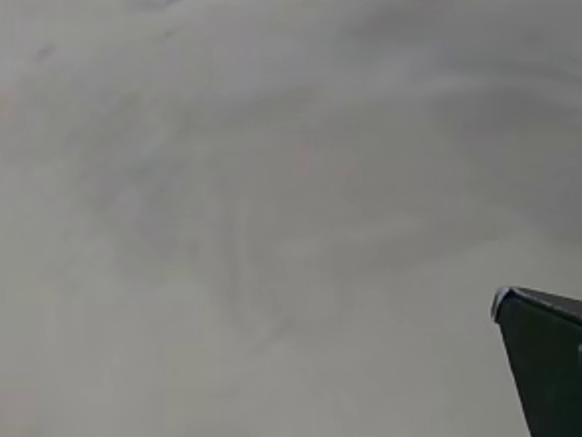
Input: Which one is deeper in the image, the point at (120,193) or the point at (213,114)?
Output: point at (213,114)
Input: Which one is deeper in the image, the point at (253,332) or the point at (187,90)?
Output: point at (187,90)
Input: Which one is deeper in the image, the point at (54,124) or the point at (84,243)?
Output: point at (54,124)
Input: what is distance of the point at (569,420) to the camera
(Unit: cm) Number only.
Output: 9.2
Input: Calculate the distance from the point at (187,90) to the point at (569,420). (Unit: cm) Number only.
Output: 24.0
